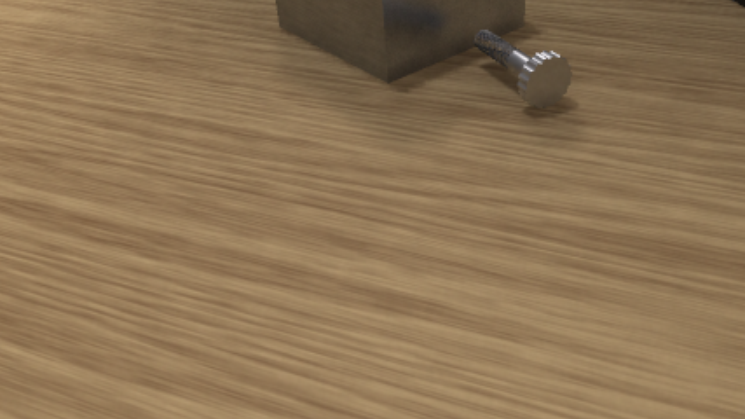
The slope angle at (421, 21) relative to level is 90°.
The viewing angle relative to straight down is 55°.
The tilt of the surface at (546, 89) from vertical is 0°.
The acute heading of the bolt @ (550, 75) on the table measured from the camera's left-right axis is 64°.
